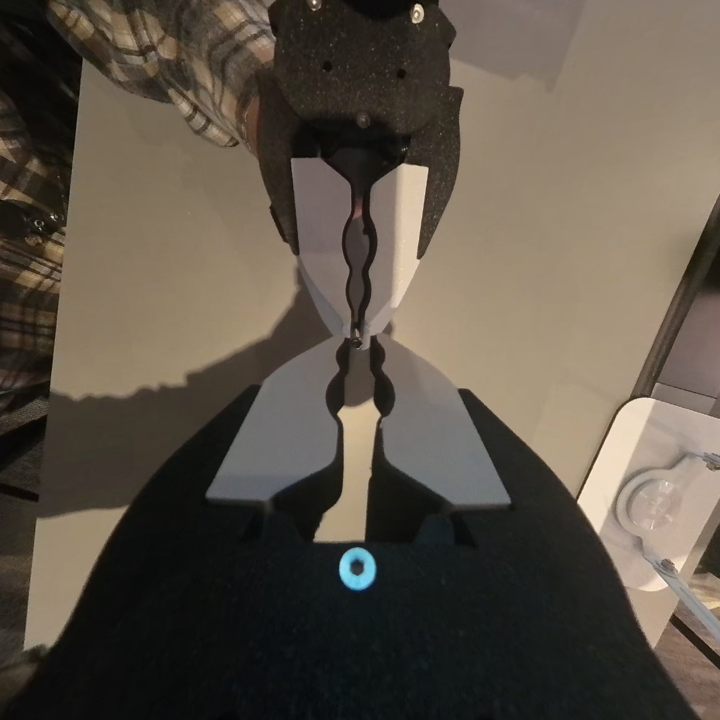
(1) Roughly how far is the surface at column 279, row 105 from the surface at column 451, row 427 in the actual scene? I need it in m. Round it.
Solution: About 0.15 m apart.
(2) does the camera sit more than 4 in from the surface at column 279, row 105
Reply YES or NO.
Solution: YES.
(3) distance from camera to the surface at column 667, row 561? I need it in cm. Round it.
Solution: 35 cm or so.
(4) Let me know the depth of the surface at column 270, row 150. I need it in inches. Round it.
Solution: Roughly 5 in.
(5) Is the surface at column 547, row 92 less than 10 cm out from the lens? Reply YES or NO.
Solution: NO.
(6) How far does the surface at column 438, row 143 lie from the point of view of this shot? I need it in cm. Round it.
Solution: Its depth is about 14 cm.
